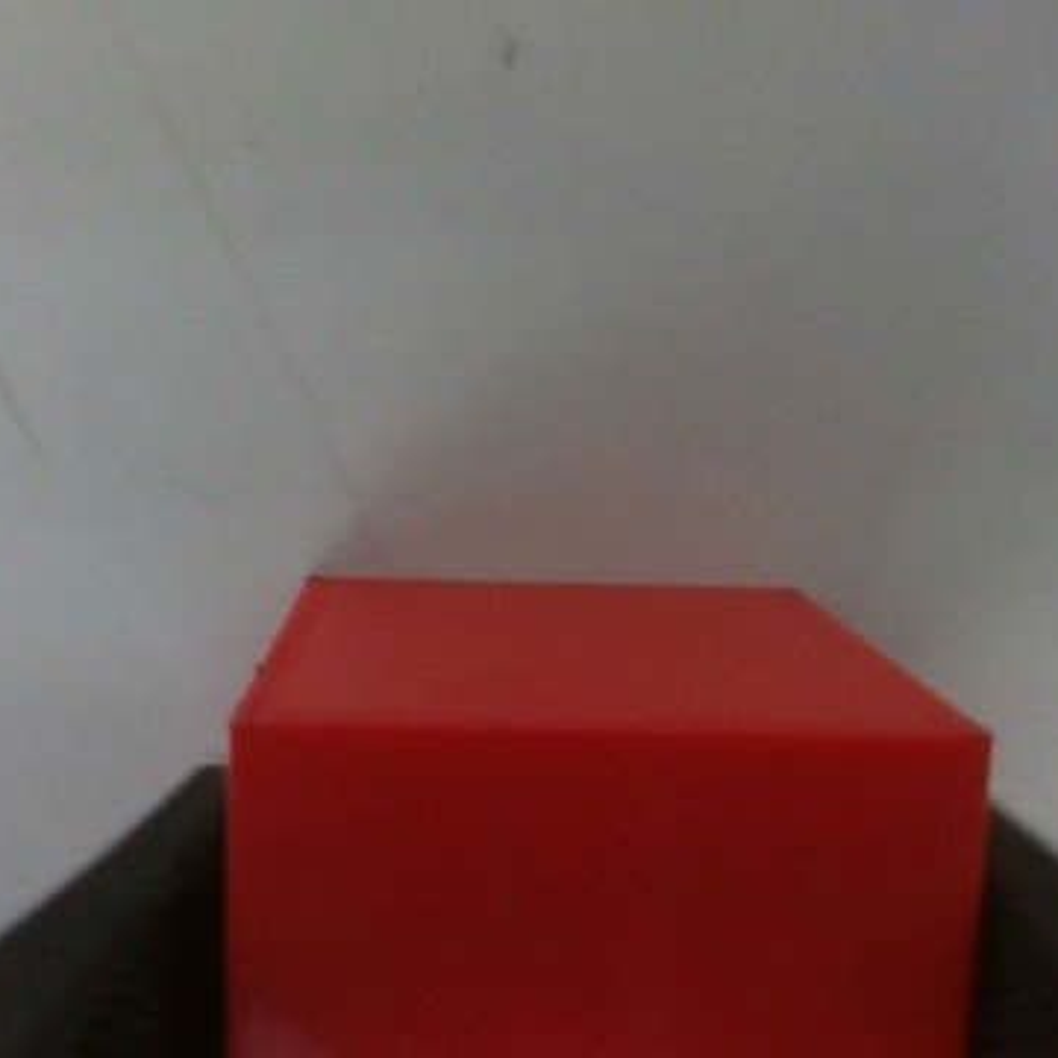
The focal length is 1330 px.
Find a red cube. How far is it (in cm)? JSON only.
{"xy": [609, 809], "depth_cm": 8.8}
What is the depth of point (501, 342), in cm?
13.0
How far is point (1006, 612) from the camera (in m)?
0.138
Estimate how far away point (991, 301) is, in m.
0.132
